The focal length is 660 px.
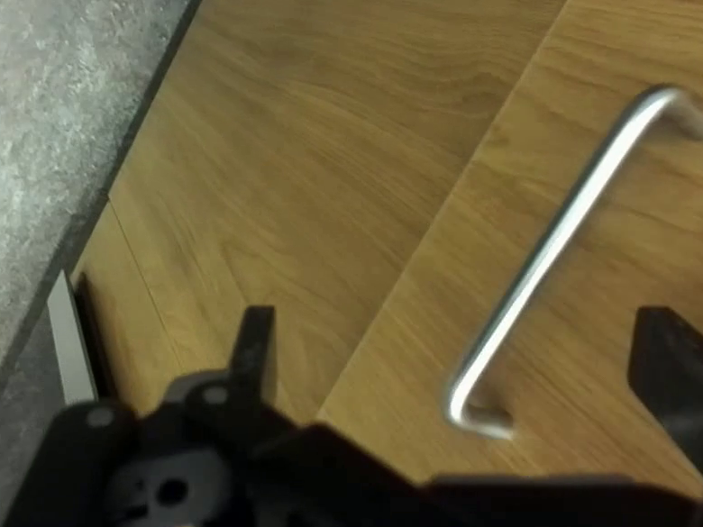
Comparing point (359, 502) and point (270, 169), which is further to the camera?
point (270, 169)

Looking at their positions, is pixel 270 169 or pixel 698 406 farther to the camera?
pixel 270 169

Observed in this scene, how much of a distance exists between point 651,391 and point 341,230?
25.7cm

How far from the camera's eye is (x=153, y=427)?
0.114 meters

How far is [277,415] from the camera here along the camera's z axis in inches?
4.32

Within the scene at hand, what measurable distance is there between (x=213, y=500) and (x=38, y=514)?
0.036 m

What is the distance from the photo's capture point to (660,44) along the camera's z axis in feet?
0.865

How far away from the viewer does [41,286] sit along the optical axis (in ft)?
3.001

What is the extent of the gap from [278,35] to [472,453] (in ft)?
1.299

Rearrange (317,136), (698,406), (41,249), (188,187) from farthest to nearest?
(41,249), (188,187), (317,136), (698,406)

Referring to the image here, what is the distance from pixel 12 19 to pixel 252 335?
77.7 cm

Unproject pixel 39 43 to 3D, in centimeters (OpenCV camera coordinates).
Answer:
(-37.6, -26.5, 77.2)

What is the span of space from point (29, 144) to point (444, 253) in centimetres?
69.0

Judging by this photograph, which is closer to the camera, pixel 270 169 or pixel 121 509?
pixel 121 509

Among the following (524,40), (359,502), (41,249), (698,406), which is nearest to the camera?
(359,502)

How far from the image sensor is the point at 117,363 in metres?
0.597

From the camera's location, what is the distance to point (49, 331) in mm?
711

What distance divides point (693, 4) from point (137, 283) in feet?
1.661

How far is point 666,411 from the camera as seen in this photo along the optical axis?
5.77 inches

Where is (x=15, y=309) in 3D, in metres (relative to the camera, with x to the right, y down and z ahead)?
(-0.474, 0.065, 0.914)

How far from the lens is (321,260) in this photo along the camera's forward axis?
402 mm

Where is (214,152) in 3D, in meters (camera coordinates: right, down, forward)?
(-0.121, -0.097, 0.572)

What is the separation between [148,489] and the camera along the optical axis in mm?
112
